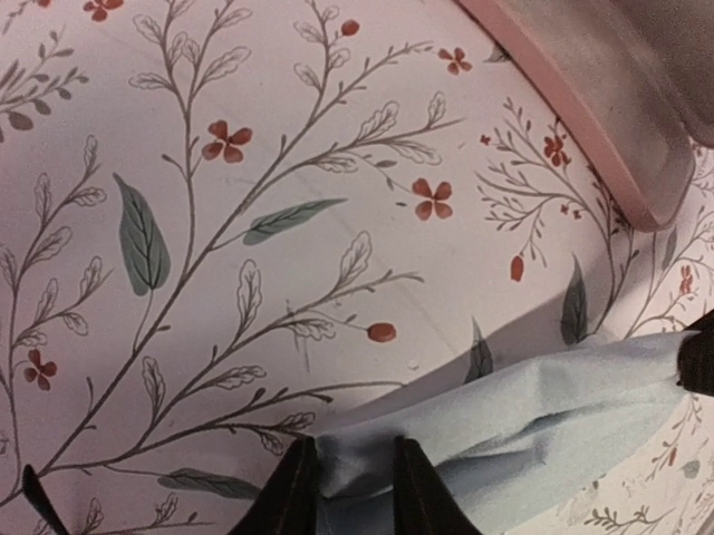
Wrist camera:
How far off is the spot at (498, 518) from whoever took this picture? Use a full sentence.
In this image, the depth of the spot at (498, 518) is roughly 97 mm.

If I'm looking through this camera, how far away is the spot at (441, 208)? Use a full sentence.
In this image, the depth of the spot at (441, 208) is roughly 111 mm.

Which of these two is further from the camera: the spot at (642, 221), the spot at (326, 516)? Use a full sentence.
Of the pair the spot at (642, 221) and the spot at (326, 516), the one farther out is the spot at (642, 221).

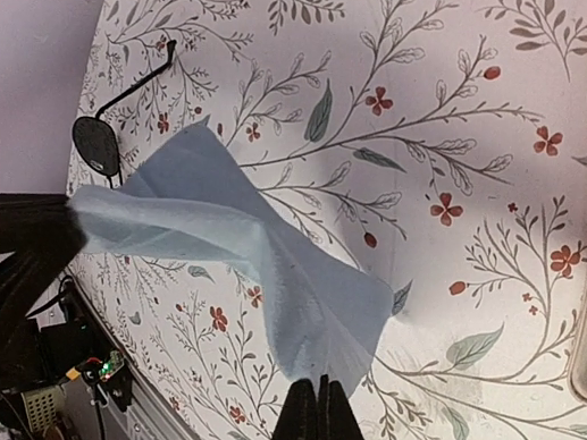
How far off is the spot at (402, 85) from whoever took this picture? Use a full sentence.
In this image, the depth of the spot at (402, 85) is roughly 172 mm.

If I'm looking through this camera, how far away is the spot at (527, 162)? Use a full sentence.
In this image, the depth of the spot at (527, 162) is roughly 139 mm.

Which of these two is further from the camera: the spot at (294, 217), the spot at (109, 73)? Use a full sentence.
Of the pair the spot at (294, 217) and the spot at (109, 73), the one farther out is the spot at (109, 73).

